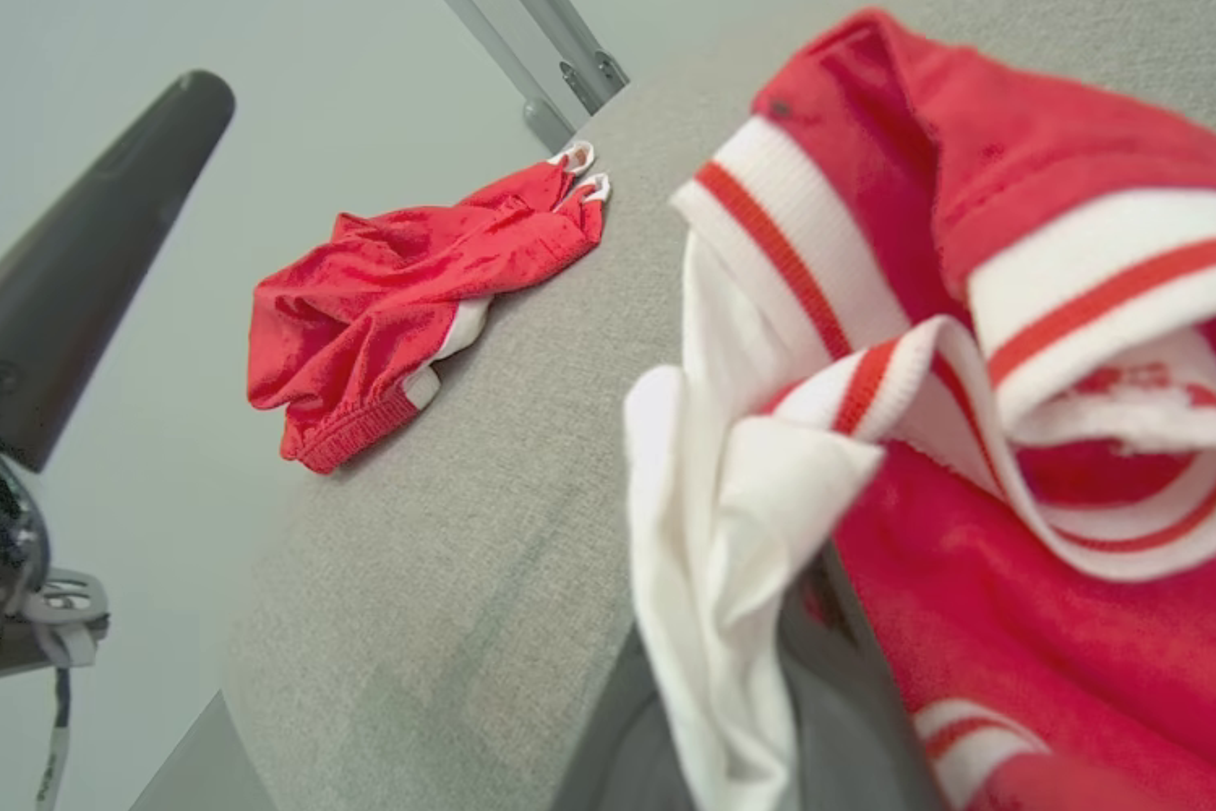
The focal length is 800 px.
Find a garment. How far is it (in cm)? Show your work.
Position in the image: (368, 310)
Edge pixels: (266, 408), (583, 143)
Apparent size = sqrt((583 - 266)^2 + (408 - 143)^2) = 413 px
Actual size: about 23.2 cm
Distance = focal length * actual size / apparent size = 800 * 23.2 / 413 = 44.9 cm
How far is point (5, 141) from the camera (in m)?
0.696
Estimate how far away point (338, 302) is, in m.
0.402
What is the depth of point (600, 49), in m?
1.079
